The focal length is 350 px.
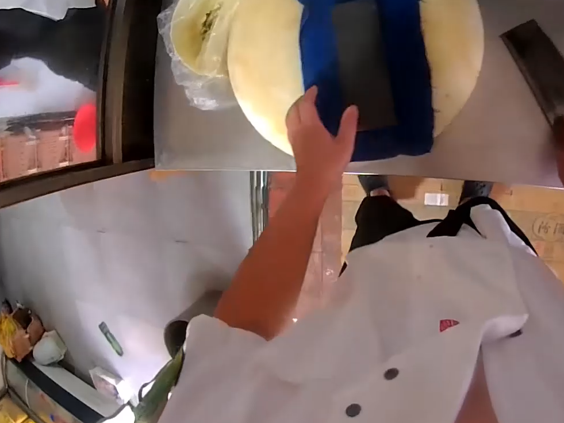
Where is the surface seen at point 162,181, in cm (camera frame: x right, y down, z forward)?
(-63.5, -15.8, 177.3)

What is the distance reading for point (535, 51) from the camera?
1.582 ft

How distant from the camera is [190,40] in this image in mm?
691

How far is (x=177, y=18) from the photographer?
25.48 inches

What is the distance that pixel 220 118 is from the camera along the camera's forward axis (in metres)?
0.779

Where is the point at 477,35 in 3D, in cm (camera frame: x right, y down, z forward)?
(30.4, -30.4, 46.9)

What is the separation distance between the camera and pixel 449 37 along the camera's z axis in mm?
482

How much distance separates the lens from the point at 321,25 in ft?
1.800

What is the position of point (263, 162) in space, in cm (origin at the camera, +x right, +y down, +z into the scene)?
(-4.3, -10.7, 77.1)

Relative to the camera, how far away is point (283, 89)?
2.022 ft

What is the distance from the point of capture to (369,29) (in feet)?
1.657

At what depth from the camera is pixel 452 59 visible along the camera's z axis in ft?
1.617
